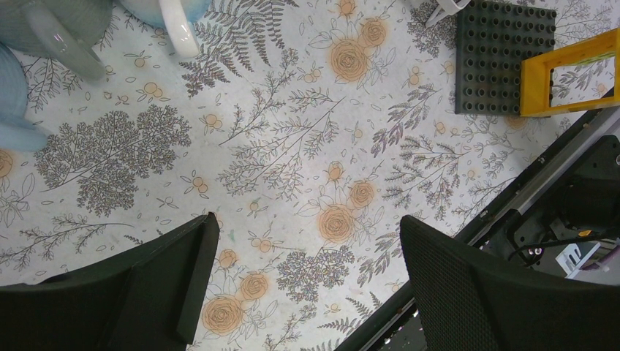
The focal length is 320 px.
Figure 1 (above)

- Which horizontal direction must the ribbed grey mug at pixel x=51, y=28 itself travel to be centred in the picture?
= right
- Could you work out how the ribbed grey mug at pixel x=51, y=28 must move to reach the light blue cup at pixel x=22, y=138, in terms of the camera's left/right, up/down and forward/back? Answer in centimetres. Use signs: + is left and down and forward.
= (3.6, 6.9, 1.9)
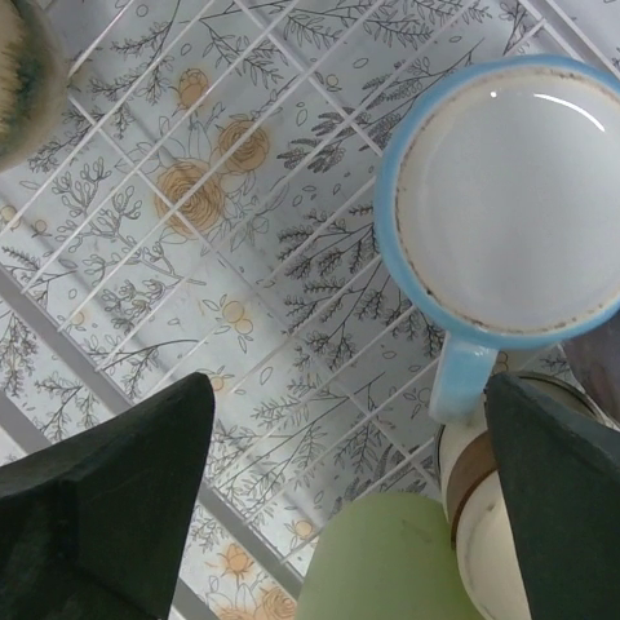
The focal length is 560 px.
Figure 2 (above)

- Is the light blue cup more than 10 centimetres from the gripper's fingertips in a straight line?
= No.
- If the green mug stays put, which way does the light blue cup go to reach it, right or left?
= left
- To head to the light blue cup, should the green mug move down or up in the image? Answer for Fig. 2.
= up
